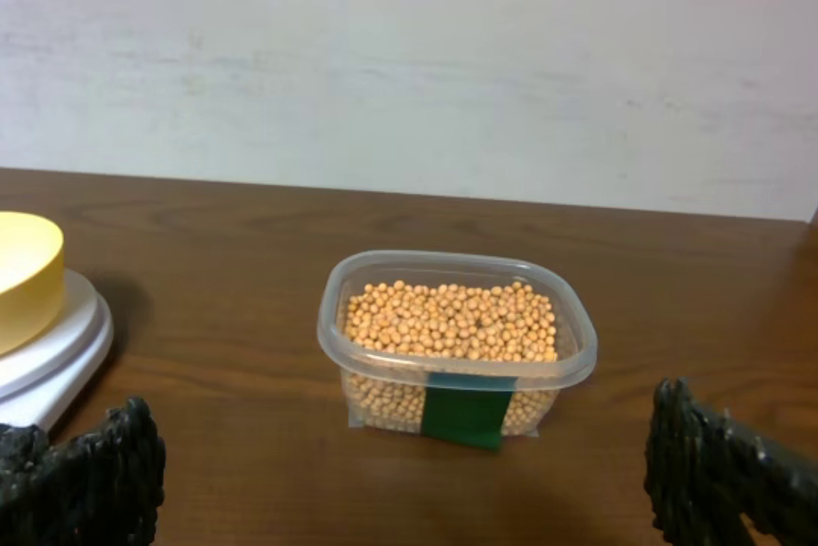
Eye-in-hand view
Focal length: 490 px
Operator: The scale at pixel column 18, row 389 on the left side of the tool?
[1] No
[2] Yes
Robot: [2] Yes
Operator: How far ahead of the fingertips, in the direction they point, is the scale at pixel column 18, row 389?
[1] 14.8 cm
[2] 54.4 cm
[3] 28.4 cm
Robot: [1] 14.8 cm
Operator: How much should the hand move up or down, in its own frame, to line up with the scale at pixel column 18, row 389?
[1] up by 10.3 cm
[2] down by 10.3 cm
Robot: [2] down by 10.3 cm
